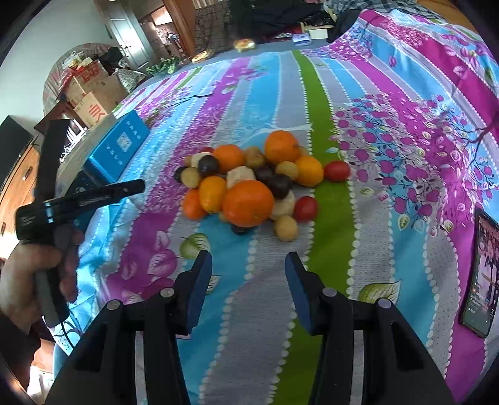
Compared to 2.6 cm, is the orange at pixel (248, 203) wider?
yes
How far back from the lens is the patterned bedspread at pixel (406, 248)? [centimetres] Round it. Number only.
14
